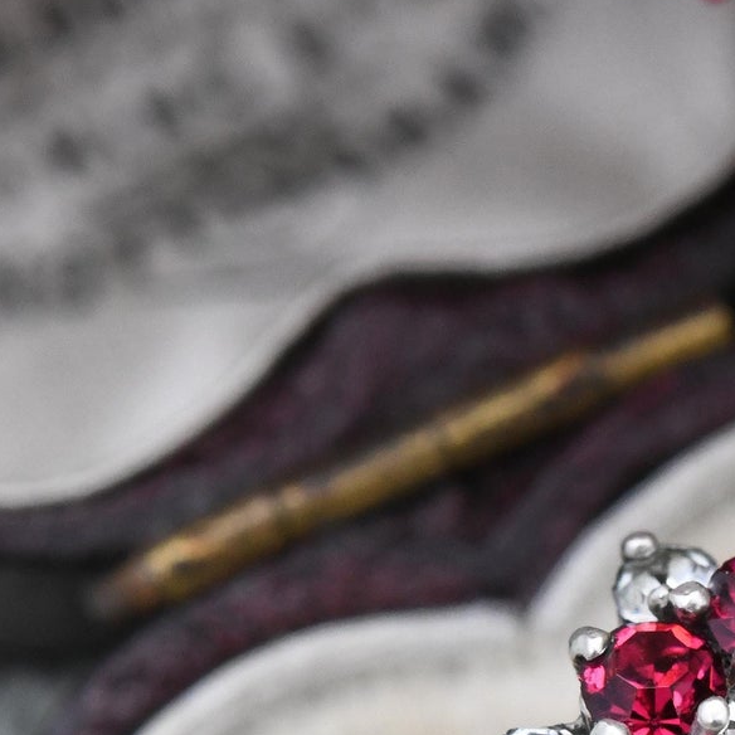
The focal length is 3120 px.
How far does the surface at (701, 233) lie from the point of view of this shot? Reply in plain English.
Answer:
0.095 metres.
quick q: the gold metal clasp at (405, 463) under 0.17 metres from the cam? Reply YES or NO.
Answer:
YES
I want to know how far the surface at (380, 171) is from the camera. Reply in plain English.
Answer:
The surface at (380, 171) sits about 0.098 metres away.
